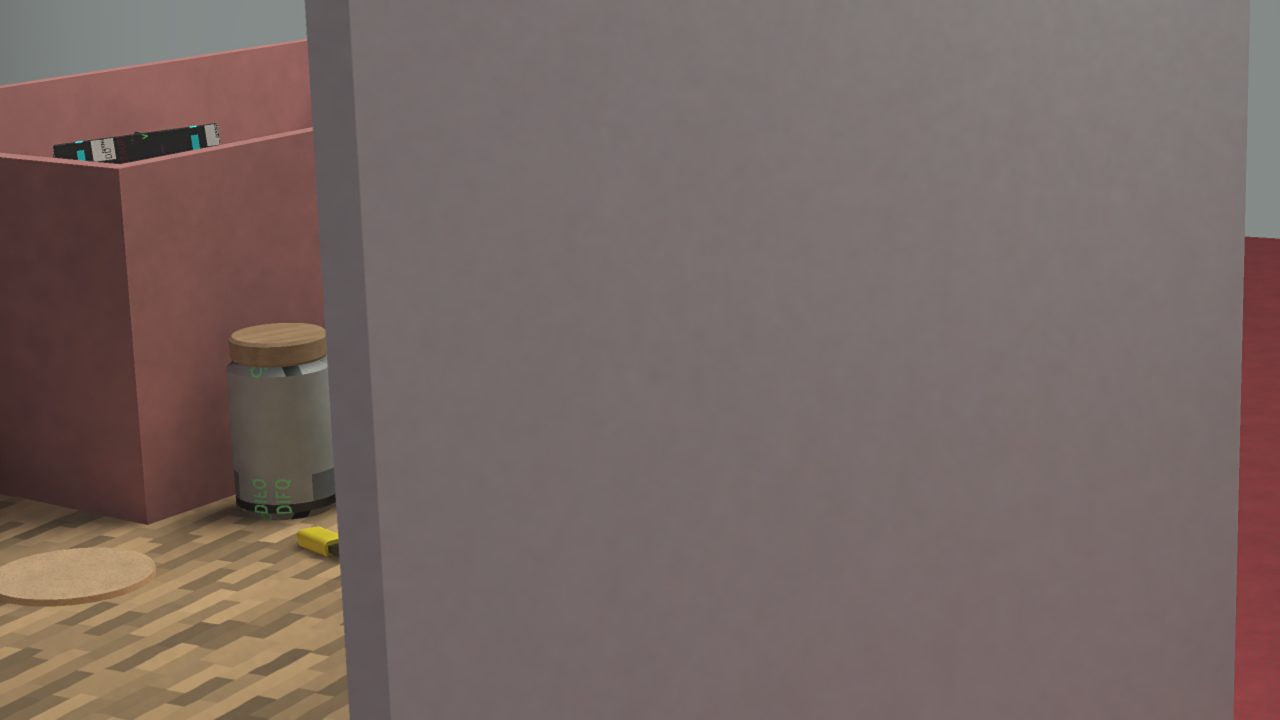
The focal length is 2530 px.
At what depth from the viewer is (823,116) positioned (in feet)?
4.321

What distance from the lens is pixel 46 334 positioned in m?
1.563

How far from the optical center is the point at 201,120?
2.073m

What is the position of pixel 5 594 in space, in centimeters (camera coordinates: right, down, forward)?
(-35.4, 13.1, 140.8)

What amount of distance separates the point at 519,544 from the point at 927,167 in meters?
0.470

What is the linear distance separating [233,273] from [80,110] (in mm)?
451

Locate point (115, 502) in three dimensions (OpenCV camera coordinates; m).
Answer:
(-0.323, 0.088, 1.558)

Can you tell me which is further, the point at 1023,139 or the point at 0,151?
the point at 0,151

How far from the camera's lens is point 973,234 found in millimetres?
1524

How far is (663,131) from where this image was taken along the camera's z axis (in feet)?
3.812

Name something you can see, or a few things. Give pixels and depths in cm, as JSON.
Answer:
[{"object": "coaster", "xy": [74, 576], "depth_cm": 143.6}, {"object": "USB stick", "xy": [319, 541], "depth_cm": 146.9}]

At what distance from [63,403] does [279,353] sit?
15.3 centimetres

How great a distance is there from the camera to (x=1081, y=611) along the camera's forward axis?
5.812 ft

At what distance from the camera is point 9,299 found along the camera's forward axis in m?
1.578

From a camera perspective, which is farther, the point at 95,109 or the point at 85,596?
the point at 95,109

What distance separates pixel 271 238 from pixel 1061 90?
0.519 meters

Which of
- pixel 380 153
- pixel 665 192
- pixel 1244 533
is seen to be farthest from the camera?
pixel 1244 533

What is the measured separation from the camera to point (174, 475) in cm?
155.8
